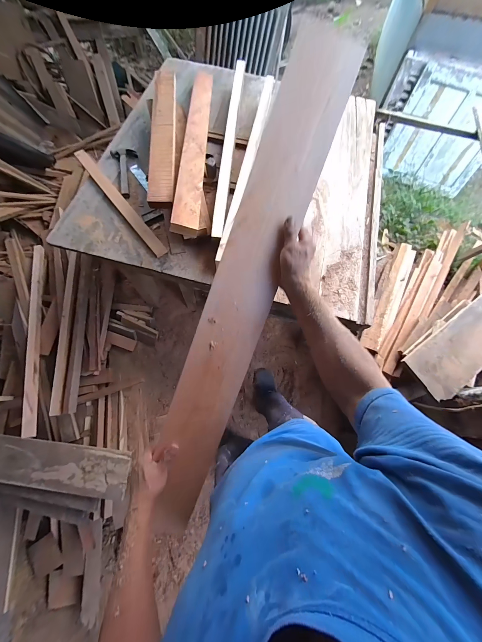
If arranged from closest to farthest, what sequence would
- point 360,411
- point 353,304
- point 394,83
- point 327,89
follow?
1. point 360,411
2. point 327,89
3. point 353,304
4. point 394,83

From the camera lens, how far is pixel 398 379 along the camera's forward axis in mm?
929

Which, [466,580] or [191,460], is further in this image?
[191,460]

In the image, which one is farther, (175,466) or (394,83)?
(394,83)

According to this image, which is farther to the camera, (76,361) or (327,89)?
(76,361)

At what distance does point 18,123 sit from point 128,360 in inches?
83.88

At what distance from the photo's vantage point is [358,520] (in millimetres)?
188

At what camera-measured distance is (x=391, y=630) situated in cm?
12.7

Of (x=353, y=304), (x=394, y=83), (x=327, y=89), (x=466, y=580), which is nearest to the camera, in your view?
(x=466, y=580)

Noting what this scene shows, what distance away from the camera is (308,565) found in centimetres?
17.3

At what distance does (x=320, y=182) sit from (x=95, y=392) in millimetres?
1498

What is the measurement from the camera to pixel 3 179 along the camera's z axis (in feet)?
5.221

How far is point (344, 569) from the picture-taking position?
160mm

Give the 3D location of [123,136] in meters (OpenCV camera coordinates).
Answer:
(-0.545, -0.859, 1.101)

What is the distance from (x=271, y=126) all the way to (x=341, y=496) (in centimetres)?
56.5

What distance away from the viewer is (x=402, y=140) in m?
2.025

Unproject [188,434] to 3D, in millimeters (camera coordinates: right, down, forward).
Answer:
(-111, 239, 500)

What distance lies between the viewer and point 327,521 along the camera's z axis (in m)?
0.198

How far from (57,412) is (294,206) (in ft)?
4.281

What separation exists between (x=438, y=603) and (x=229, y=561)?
0.530 ft

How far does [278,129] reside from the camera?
0.439m

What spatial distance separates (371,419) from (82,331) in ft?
4.249

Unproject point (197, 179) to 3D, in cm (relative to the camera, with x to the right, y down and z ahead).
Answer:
(-15.6, -51.1, 85.8)
